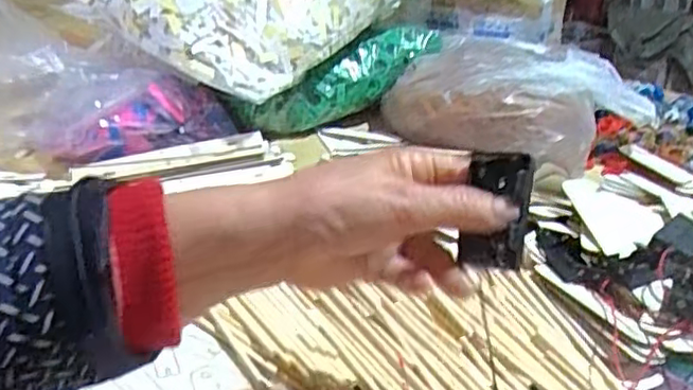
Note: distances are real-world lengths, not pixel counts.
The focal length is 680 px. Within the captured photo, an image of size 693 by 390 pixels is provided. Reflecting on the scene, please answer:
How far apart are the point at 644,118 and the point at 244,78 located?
498 millimetres

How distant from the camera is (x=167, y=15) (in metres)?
0.712

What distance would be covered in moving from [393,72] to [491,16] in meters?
0.230

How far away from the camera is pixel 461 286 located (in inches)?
12.97

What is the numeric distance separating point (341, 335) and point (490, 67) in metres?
0.424

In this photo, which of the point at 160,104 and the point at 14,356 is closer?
the point at 14,356

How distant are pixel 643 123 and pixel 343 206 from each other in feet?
2.168

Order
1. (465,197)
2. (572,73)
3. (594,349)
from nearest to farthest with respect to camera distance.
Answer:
(465,197) → (594,349) → (572,73)

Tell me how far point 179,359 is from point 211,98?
346mm

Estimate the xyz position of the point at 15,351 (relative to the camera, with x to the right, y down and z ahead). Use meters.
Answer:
(-0.141, 0.067, 0.291)

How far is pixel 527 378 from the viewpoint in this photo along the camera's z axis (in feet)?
1.445

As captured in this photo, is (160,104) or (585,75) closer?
(160,104)

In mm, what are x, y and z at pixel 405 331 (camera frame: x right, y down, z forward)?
(41, 95, 477)

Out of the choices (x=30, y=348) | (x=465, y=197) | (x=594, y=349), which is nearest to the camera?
(x=30, y=348)

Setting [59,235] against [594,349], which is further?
[594,349]

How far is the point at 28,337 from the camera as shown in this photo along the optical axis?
29.1 cm

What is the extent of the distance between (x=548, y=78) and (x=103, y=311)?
0.609 m

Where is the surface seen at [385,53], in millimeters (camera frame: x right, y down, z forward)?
(49, -180, 869)

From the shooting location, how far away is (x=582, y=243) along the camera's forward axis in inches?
22.28

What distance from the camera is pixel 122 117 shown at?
673 mm

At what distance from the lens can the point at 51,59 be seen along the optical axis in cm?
64.4

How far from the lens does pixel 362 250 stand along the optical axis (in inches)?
12.91

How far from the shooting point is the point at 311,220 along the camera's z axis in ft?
1.027
